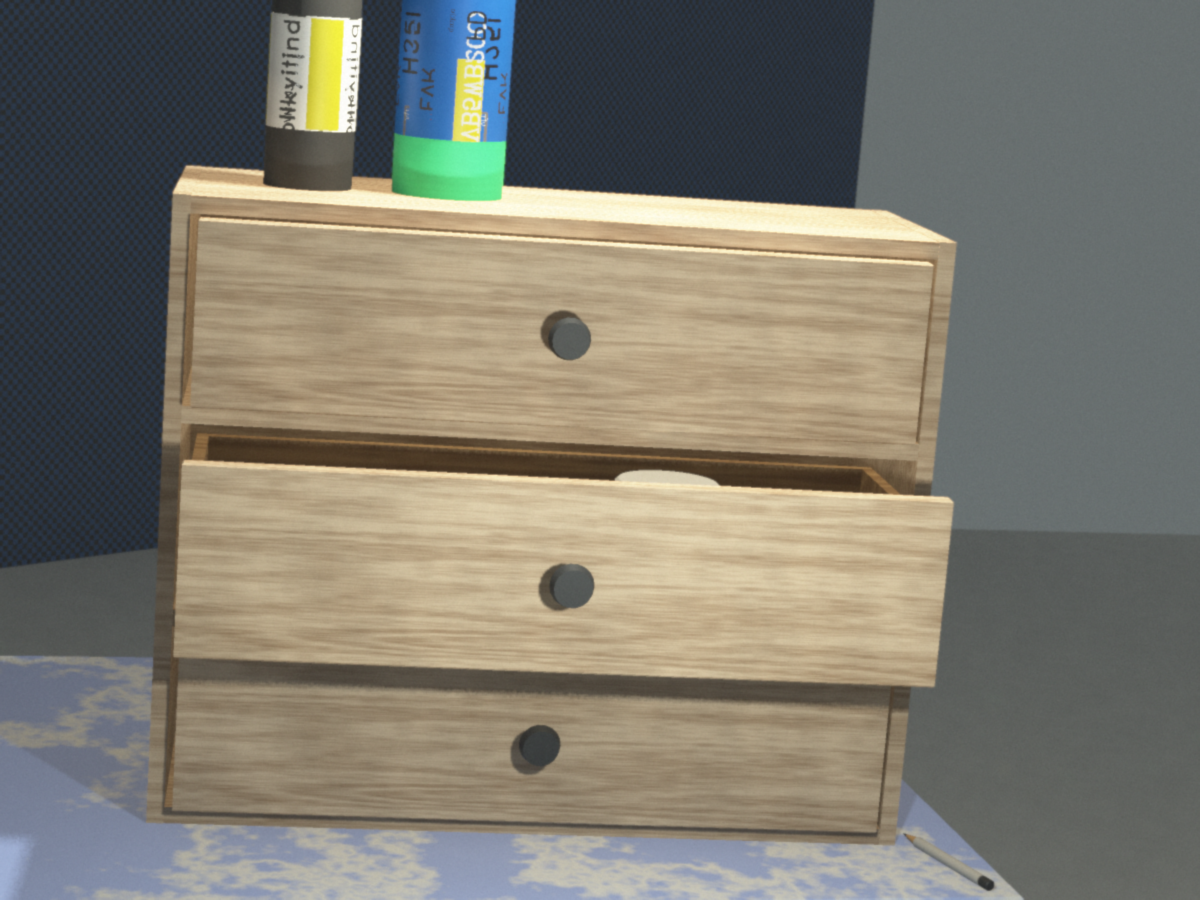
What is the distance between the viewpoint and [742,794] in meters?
1.692

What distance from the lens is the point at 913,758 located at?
463.7 centimetres

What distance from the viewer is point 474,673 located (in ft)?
5.421

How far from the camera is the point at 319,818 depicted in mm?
1672

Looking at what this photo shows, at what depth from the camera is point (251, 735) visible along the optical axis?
5.389 feet

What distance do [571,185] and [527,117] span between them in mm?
246

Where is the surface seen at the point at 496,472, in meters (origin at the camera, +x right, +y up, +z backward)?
(-0.072, -0.016, -1.729)

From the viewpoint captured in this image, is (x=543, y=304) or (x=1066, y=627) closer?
(x=543, y=304)

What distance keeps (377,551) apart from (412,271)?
19.2 centimetres

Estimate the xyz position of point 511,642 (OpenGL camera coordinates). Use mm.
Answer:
(-55, -119, -1542)

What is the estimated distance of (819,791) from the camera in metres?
1.698

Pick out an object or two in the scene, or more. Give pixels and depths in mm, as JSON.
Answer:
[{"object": "pen", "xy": [951, 862], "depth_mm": 1683}]

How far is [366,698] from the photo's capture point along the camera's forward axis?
164.7 centimetres

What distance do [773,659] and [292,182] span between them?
454 mm

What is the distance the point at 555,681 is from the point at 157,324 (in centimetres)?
414.8

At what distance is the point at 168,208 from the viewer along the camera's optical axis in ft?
18.466

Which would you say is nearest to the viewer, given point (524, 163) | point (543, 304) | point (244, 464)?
point (244, 464)

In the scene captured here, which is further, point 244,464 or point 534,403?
point 534,403
